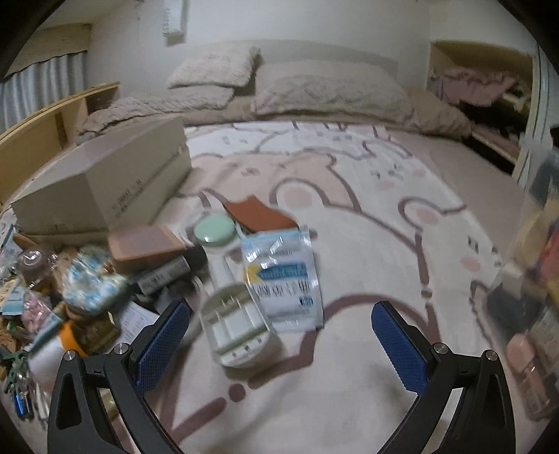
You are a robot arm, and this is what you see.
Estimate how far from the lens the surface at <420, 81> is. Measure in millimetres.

Maybe 860 mm.

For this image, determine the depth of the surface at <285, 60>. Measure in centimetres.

That's 84.9 cm.

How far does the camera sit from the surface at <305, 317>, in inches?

Roughly 6.6 in from the viewpoint.

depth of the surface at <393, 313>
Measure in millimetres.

Depth: 92 mm.

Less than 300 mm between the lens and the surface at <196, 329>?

yes

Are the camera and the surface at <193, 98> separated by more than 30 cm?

yes

